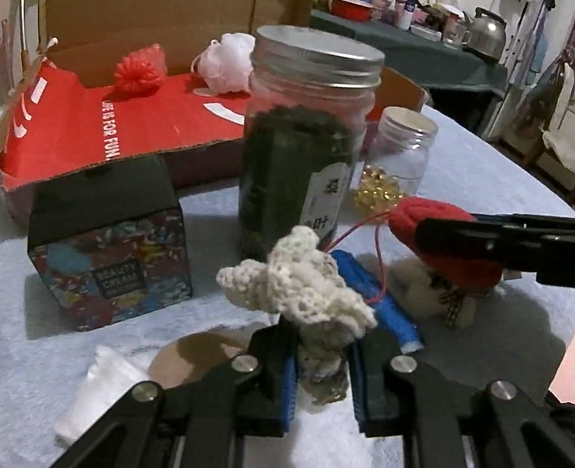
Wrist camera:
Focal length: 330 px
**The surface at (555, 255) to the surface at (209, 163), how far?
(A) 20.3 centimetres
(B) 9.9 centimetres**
(A) 20.3 centimetres

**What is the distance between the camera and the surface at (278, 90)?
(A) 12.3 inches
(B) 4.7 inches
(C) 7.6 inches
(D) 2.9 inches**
(B) 4.7 inches

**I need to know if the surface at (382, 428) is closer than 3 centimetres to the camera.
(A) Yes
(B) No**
(B) No

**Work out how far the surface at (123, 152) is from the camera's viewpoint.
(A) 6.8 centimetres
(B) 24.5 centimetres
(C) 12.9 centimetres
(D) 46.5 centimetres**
(B) 24.5 centimetres

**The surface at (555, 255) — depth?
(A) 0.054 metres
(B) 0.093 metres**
(B) 0.093 metres

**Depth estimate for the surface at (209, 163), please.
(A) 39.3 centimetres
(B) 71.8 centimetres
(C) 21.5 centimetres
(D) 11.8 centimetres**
(C) 21.5 centimetres

